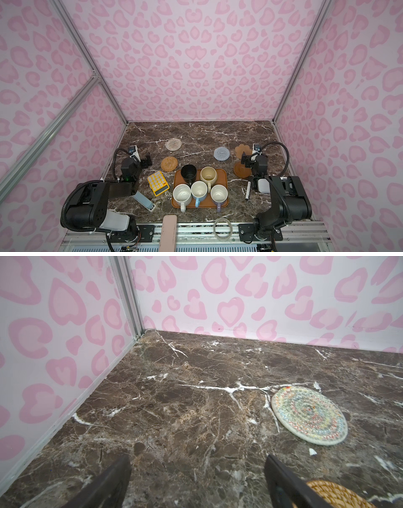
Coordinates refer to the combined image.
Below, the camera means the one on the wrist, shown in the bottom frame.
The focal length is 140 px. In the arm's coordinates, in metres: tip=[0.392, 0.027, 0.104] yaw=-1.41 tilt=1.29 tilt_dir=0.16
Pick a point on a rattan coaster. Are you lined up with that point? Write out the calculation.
Rattan coaster: pixel (331, 495)
Going straight down, the gripper lands at: (194, 497)
Error right in the picture ≈ 0.154 m
Error up in the picture ≈ -0.001 m
Picture right, in the arm's axes = (cos(yaw), sin(yaw)) = (cos(-1.41), sin(-1.41)) = (0.160, -0.987)
Picture up, in the arm's axes = (-sin(yaw), cos(yaw)) = (0.987, 0.160)
Move = error right · picture right + error up · picture up = 0.154 · (0.160, -0.987) + (-0.001) · (0.987, 0.160) = (0.024, -0.152) m
Goal = tip + move = (0.392, 0.027) + (0.024, -0.152) = (0.416, -0.125) m
Length of the move = √(0.024² + (-0.152)²) = 0.154 m
Lined up (within 0.02 m)? 0.154 ≥ 0.02, so no
